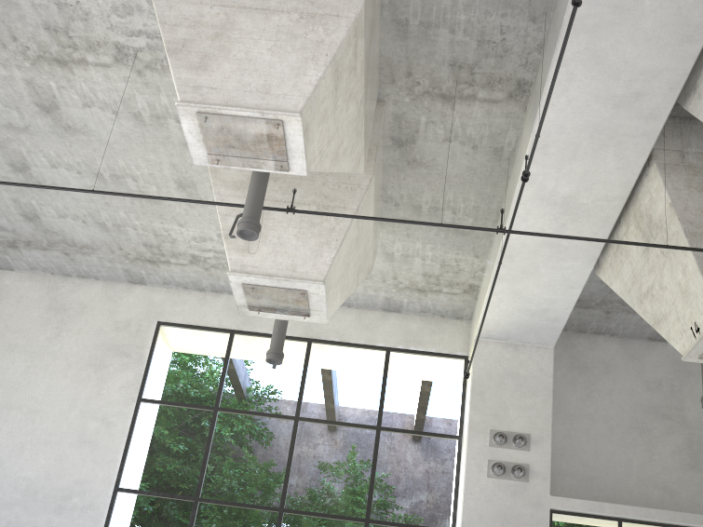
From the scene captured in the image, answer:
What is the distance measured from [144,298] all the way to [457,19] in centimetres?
896

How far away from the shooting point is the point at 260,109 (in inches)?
269

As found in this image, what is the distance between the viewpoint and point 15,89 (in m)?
11.5

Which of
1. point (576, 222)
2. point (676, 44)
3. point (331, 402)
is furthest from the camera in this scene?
point (331, 402)

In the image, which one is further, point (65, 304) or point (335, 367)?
point (335, 367)

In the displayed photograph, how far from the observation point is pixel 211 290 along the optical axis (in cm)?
1586

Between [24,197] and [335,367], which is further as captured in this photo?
[335,367]

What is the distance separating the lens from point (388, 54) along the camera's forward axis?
395 inches

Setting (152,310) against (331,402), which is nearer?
(152,310)

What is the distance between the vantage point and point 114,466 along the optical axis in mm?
14165

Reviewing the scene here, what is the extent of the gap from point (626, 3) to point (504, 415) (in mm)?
7618

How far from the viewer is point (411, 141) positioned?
11.3 meters

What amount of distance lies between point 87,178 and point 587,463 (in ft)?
31.7

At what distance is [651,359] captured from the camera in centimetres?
1508

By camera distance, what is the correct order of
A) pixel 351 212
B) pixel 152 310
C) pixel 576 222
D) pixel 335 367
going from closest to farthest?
1. pixel 351 212
2. pixel 576 222
3. pixel 152 310
4. pixel 335 367

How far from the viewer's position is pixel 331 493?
96.7 ft

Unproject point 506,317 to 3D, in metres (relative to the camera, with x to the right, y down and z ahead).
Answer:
(2.60, 0.90, 13.65)

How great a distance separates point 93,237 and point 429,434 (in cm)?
695

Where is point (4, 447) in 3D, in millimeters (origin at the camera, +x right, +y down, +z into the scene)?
(-6201, 3280, 14380)

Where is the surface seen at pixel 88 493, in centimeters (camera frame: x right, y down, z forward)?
(-457, 399, 1393)

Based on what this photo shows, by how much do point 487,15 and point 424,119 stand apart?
6.19 ft

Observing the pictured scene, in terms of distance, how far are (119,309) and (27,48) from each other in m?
6.18

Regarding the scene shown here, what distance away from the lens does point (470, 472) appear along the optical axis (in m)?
13.2
